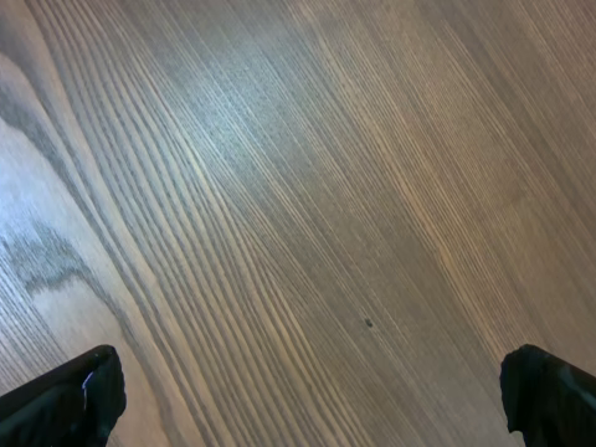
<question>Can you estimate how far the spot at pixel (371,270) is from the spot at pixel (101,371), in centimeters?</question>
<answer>25.0</answer>
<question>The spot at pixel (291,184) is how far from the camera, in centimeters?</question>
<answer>31.6</answer>
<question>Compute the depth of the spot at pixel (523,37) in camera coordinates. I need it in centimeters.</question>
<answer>34.9</answer>
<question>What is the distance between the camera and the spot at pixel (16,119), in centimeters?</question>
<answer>30.0</answer>
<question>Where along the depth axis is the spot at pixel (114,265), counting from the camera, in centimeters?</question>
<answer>29.9</answer>
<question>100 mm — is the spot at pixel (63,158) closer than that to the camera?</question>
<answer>No.</answer>
